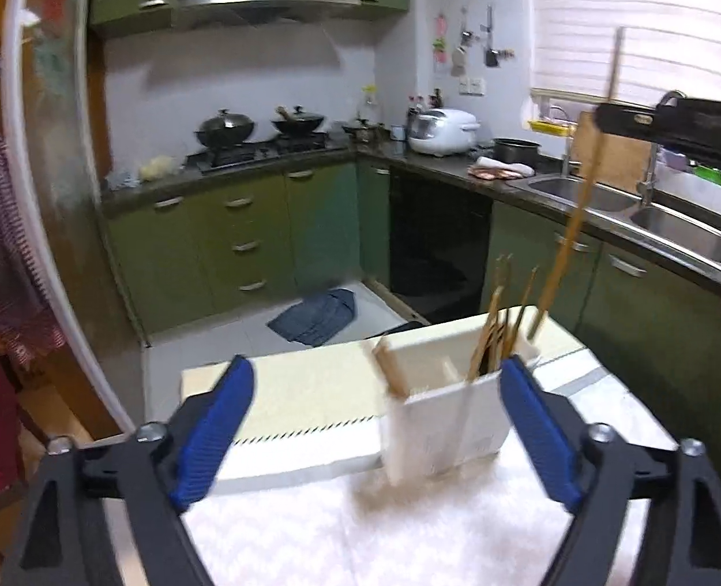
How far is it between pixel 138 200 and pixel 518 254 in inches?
60.32

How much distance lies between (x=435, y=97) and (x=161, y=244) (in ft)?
5.264

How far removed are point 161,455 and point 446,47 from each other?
2.155 meters

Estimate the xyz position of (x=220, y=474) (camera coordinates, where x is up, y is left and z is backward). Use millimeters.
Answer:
(-214, 164, -354)

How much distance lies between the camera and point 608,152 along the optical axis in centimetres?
107.6

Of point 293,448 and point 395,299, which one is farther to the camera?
point 395,299

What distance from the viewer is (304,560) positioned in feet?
0.890

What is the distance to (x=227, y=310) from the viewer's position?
179.8 cm

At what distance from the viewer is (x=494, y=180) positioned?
111.4cm

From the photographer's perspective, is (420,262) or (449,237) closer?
(449,237)

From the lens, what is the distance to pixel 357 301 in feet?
6.623

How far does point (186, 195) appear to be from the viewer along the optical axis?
4.621 ft

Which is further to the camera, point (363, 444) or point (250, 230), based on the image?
point (250, 230)

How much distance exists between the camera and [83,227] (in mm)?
1022

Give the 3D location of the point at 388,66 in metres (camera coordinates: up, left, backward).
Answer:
(1.471, -0.170, -1.971)

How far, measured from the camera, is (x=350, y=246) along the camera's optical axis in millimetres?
2000

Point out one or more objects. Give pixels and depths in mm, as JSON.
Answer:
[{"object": "white utensil holder", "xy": [446, 422], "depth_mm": 286}, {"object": "cloth-covered table", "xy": [380, 553], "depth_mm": 277}]

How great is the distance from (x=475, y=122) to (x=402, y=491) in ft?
5.269
